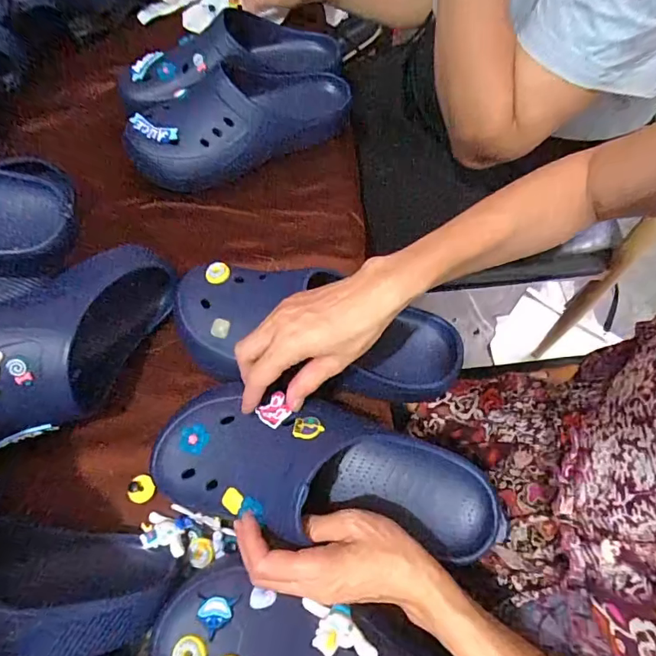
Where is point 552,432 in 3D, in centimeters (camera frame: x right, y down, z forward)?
(21.0, 9.7, 43.2)

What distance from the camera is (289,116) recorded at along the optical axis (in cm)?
61.1

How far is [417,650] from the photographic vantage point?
0.32 m

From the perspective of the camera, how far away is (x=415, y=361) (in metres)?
0.47

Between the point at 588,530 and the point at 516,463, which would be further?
the point at 516,463

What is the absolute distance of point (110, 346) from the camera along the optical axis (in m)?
0.50

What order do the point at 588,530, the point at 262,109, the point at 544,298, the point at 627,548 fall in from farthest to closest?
the point at 544,298 → the point at 262,109 → the point at 588,530 → the point at 627,548

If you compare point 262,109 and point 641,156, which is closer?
point 641,156

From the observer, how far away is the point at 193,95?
573 mm

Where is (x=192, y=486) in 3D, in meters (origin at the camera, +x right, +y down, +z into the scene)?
(-0.113, 0.132, 0.384)

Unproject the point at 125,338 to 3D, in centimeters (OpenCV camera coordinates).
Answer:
(-22.0, 1.1, 50.3)

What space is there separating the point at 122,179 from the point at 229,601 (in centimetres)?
51.3

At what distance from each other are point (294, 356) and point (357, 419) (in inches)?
3.87

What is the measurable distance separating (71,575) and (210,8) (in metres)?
0.85

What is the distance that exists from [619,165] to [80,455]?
541 millimetres

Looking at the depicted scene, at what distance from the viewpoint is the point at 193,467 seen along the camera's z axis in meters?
0.38

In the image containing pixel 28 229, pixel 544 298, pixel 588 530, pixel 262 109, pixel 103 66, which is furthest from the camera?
pixel 544 298

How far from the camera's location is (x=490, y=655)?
0.30m

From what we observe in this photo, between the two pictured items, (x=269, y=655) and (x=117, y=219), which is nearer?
(x=269, y=655)

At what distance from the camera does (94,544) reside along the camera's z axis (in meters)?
0.40

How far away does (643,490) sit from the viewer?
0.25 meters

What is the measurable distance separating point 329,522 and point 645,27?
19.46 inches

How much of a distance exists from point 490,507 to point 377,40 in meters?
0.94
